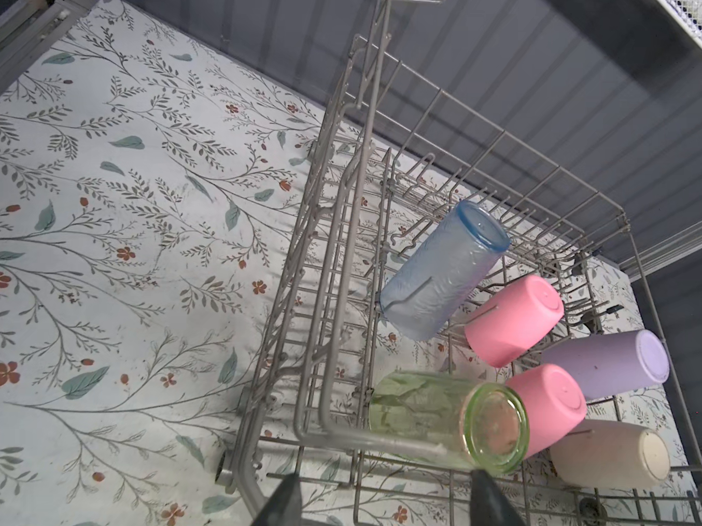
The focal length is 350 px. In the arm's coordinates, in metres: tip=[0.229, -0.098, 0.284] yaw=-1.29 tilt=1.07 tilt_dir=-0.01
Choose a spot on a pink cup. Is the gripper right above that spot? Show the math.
Pink cup: at (507, 325)
Going straight down, the gripper lands at: (238, 508)
Gap right in the image ≈ 0.255 m
Gap up in the image ≈ 0.173 m
Image right, in the arm's axes = (cos(yaw), sin(yaw)) = (cos(-1.29), sin(-1.29)) = (0.277, -0.961)
Image up, in the arm's axes = (-sin(yaw), cos(yaw)) = (0.961, 0.277)
Move = gap right · image right + gap up · image up = 0.255 · (0.277, -0.961) + 0.173 · (0.961, 0.277) = (0.237, -0.197) m
Goal = tip + move = (0.229, -0.098) + (0.237, -0.197) = (0.466, -0.295) m
Length of the move = √(0.237² + (-0.197)²) = 0.308 m
Lined up (within 0.02 m)? 0.308 ≥ 0.02, so no
